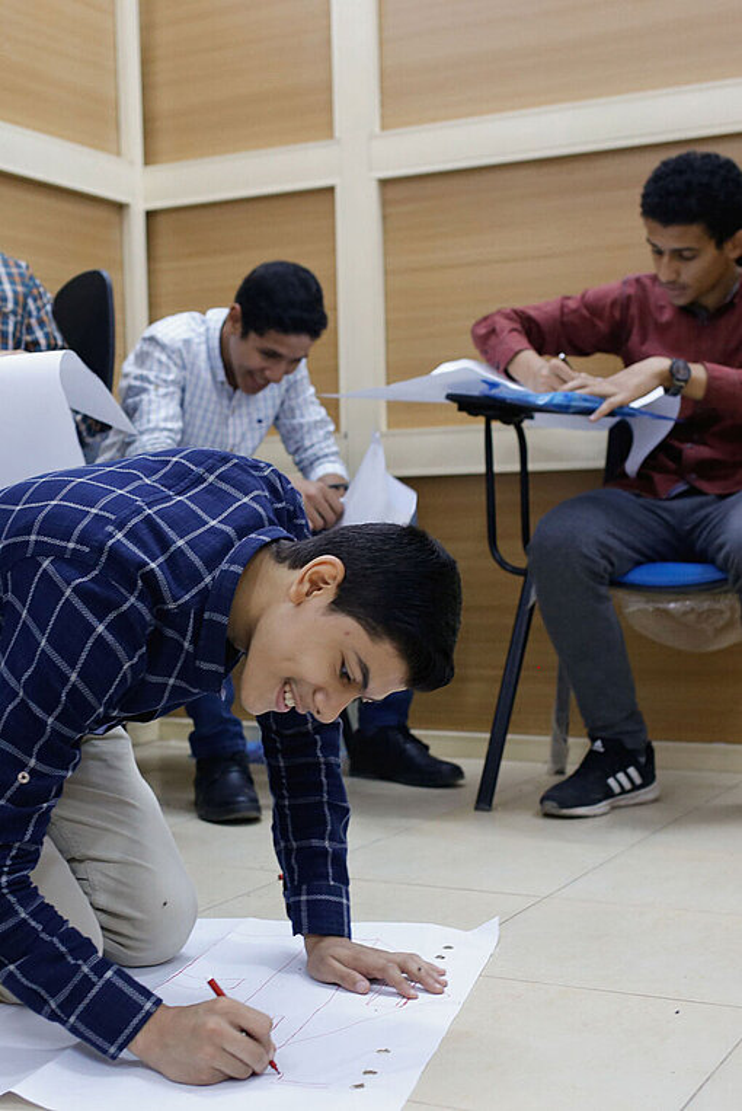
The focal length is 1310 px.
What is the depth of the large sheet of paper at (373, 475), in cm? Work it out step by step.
Edge pixels: (377, 435), (377, 523)
Physical size ≈ 17.1 cm
Apparent size = 523 - 435 = 88 px
Distance = focal length * physical size / apparent size = 1310 * 17.1 / 88 = 254.6 cm
